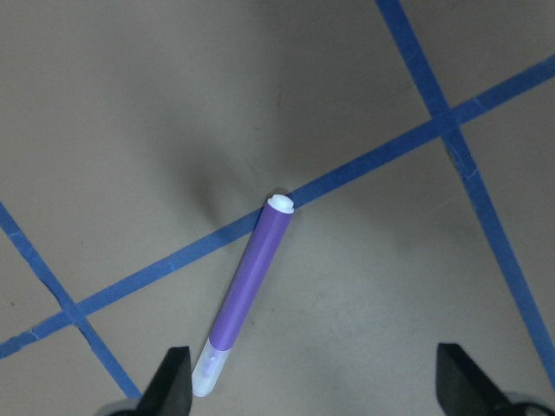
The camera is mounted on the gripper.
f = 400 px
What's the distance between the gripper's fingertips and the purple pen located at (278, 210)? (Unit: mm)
77
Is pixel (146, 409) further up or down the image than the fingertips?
down
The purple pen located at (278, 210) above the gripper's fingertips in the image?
yes
